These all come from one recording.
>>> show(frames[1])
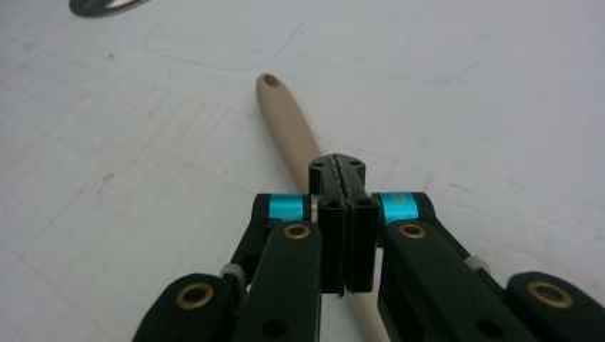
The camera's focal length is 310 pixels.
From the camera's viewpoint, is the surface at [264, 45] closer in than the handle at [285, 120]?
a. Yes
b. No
b.

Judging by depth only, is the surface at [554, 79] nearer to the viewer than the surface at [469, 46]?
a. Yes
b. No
a.

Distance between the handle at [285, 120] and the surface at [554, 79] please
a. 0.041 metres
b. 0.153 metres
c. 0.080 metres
b.

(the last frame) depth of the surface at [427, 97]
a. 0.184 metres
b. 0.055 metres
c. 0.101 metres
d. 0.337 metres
a.

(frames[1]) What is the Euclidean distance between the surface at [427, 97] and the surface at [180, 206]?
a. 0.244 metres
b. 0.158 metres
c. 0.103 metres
b.

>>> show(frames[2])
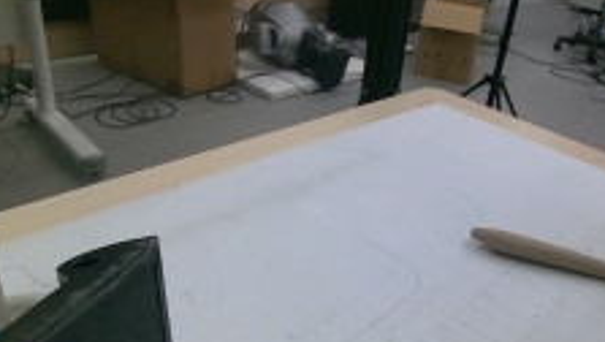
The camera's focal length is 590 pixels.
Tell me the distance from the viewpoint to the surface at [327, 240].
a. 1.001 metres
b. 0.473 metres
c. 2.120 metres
b.

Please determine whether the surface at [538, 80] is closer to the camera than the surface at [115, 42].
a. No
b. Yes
a.

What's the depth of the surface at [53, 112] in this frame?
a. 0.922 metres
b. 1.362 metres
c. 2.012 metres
c.

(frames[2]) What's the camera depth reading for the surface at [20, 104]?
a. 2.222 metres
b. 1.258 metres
a.

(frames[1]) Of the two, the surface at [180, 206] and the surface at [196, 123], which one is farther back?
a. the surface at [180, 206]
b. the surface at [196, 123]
b.

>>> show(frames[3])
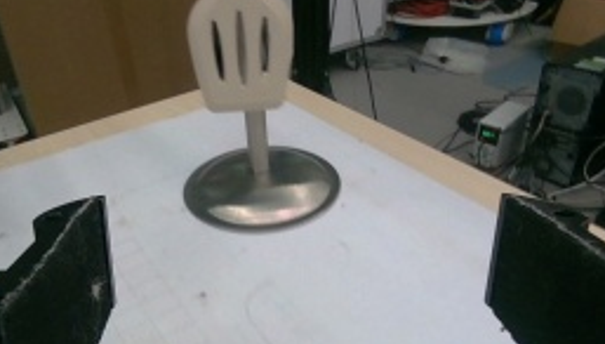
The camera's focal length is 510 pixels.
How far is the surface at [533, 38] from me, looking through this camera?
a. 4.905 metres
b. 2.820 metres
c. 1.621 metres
b.

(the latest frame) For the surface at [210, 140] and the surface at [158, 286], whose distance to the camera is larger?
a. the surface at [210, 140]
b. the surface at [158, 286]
a.

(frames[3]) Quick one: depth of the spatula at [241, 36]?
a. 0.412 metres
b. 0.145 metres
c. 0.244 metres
a.

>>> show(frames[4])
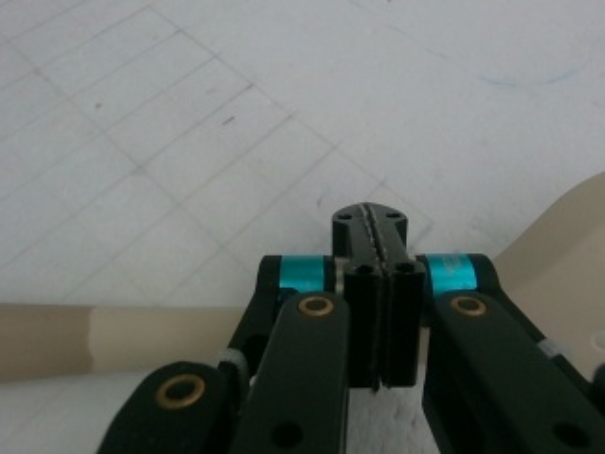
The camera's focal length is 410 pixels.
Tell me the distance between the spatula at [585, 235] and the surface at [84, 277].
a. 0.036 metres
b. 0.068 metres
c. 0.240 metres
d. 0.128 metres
d.

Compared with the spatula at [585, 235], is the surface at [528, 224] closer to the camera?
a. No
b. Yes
a.

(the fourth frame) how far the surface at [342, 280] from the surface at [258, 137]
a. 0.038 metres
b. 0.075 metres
b.

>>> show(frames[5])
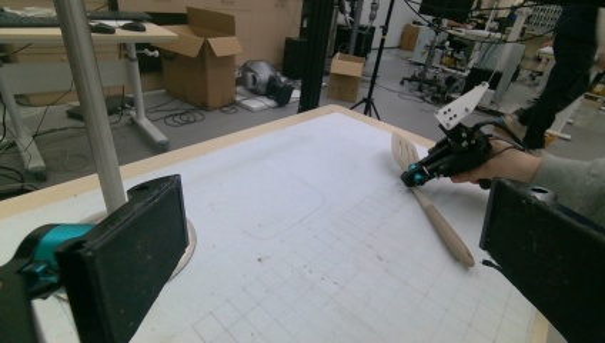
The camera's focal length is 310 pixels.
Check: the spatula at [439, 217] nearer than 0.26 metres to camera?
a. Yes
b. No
b.

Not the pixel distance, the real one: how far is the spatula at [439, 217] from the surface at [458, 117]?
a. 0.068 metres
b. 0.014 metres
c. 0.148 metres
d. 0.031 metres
c.

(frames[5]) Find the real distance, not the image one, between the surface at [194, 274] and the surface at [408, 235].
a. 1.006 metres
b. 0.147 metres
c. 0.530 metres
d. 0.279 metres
d.

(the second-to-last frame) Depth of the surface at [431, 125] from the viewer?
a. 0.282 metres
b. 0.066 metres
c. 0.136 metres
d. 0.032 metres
c.

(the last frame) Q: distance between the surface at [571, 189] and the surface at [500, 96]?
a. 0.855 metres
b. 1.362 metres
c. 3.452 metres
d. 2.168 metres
c.

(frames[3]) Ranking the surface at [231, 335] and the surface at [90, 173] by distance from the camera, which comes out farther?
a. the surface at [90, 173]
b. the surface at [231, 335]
a.

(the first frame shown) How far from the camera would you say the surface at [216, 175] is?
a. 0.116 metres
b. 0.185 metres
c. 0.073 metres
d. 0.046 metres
b.

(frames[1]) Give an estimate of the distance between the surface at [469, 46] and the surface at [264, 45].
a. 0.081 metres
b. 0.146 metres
b.

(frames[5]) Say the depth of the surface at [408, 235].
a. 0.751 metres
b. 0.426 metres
b.

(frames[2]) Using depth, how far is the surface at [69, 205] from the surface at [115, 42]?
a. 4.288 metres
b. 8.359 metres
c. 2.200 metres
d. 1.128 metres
c.

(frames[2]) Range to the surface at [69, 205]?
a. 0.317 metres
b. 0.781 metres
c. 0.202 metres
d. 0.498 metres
d.

